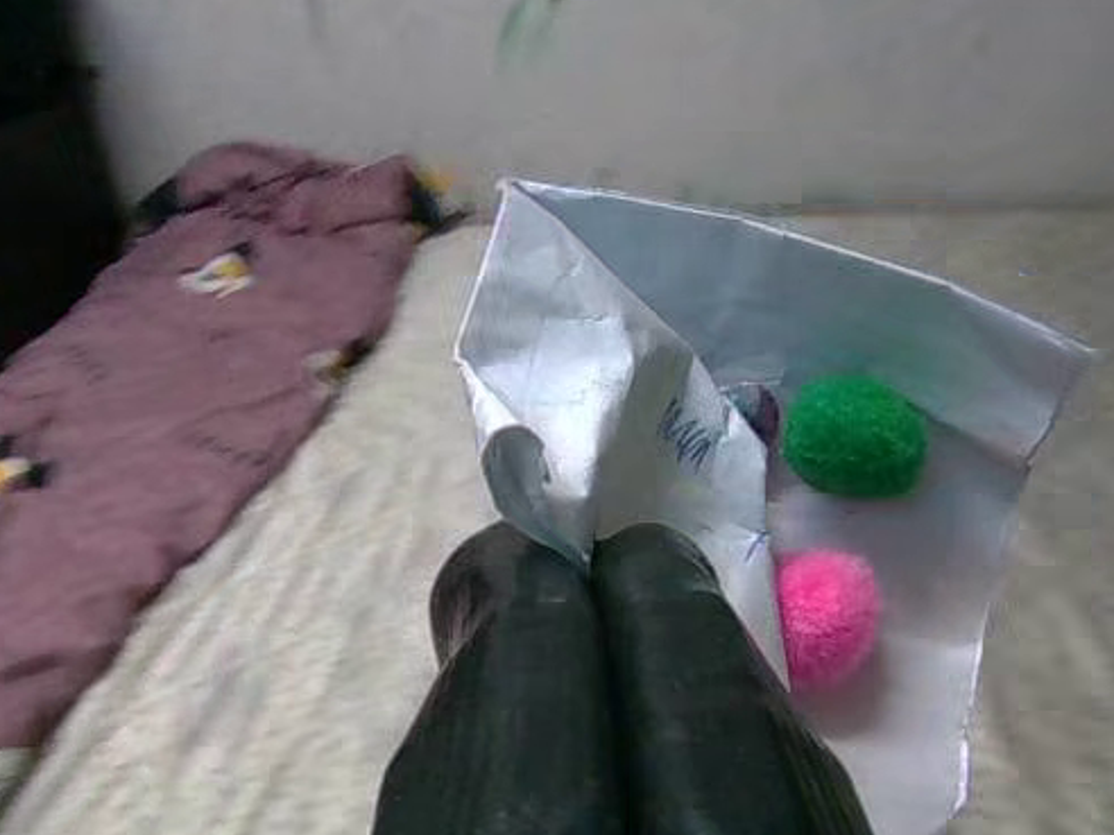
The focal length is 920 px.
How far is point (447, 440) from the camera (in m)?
0.85
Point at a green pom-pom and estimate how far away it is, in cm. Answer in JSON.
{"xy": [854, 442], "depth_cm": 12.9}
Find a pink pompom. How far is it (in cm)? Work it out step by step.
Pixel: (827, 612)
Edge pixels: (823, 549), (840, 684)
Span in pixels = sqrt((840 - 823)^2 + (684 - 549)^2) = 136 px
Actual span ≈ 2.0 cm
Distance from the camera = focal length * actual span / span in pixels = 920 * 2.0 / 136 = 13.5 cm
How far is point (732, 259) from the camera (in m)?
0.12
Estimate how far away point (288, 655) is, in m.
0.64
